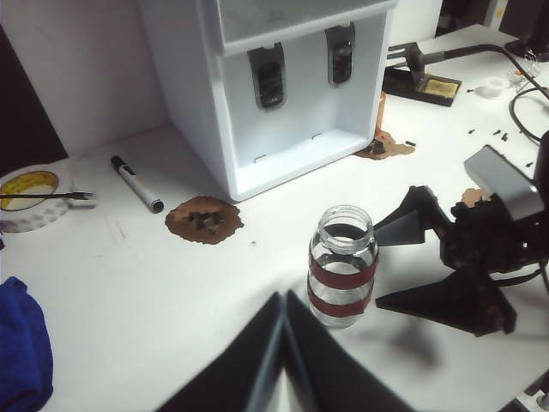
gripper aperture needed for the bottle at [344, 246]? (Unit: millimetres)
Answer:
58 millimeters
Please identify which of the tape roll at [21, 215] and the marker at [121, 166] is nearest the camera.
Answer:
the tape roll
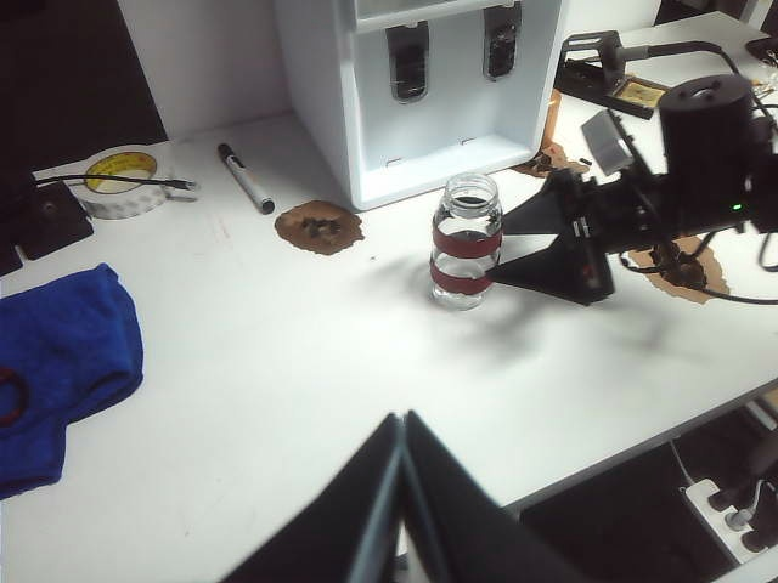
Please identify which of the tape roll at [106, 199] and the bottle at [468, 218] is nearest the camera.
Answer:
the bottle
